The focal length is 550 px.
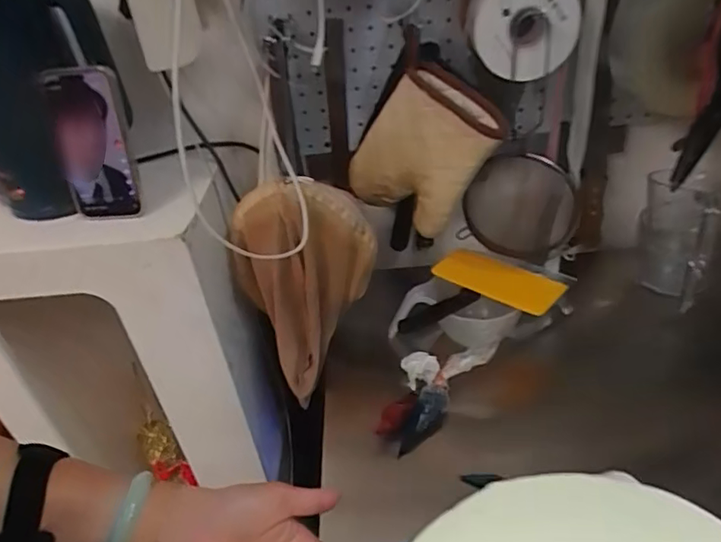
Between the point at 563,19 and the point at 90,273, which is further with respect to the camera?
the point at 90,273

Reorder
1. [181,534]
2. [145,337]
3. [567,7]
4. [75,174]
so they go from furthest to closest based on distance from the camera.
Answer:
[145,337], [75,174], [567,7], [181,534]

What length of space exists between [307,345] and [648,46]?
1.848ft

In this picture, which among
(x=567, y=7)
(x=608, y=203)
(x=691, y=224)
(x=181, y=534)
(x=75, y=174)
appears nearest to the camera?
(x=181, y=534)

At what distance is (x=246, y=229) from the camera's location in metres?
0.682

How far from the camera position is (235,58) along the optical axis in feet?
2.198

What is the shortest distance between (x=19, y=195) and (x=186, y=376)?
29.7 centimetres

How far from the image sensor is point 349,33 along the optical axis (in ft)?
2.400

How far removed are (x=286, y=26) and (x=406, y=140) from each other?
231 mm

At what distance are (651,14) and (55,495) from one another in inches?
29.18

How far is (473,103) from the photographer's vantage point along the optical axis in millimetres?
608

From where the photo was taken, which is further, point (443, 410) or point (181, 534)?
point (443, 410)

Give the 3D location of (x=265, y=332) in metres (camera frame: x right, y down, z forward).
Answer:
(-0.140, 0.090, 0.804)

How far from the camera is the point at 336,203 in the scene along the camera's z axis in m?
0.668

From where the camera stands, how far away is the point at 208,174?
711mm

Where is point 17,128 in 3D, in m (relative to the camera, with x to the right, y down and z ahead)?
(-0.381, -0.159, 0.609)

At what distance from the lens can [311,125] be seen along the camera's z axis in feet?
2.624

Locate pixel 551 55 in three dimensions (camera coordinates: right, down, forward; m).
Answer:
(0.194, -0.219, 0.556)

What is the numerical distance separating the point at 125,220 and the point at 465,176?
0.387m

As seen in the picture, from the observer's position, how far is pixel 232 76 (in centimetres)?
70.4

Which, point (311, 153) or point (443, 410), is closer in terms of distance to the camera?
point (443, 410)

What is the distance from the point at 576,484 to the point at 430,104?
41.9 centimetres

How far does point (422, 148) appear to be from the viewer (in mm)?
623
